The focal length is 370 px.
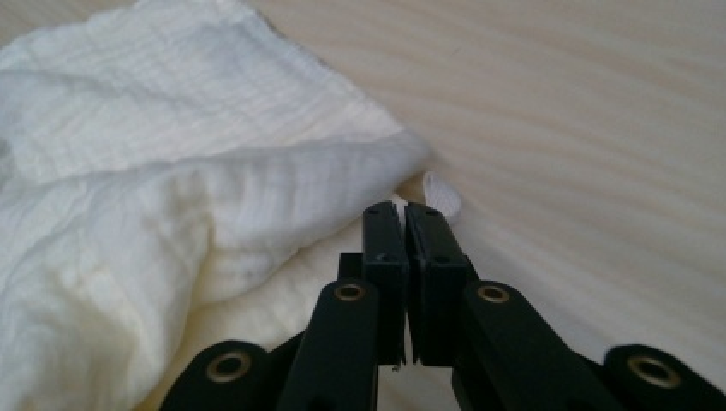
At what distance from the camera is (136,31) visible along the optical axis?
0.628ft

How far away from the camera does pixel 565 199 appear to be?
13.2 centimetres

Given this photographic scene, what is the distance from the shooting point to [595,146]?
0.461 ft

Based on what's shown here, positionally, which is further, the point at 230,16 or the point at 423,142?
the point at 230,16

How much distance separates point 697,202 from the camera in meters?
0.13

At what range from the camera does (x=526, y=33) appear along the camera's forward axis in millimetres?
168

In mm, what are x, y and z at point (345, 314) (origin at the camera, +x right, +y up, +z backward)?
(-3, -19, -66)

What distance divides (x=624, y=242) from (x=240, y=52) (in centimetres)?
17.8

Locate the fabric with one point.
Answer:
[154,213]

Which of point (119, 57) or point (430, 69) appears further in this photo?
point (119, 57)

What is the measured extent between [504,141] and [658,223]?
58mm

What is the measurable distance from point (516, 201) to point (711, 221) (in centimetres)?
6.3

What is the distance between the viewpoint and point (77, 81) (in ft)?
0.58

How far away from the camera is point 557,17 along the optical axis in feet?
0.56

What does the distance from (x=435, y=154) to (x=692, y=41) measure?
124 mm

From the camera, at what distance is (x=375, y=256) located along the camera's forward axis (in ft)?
0.27

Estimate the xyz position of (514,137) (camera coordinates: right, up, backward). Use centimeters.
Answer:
(6.0, 2.7, -14.5)

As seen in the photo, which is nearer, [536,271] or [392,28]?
[536,271]
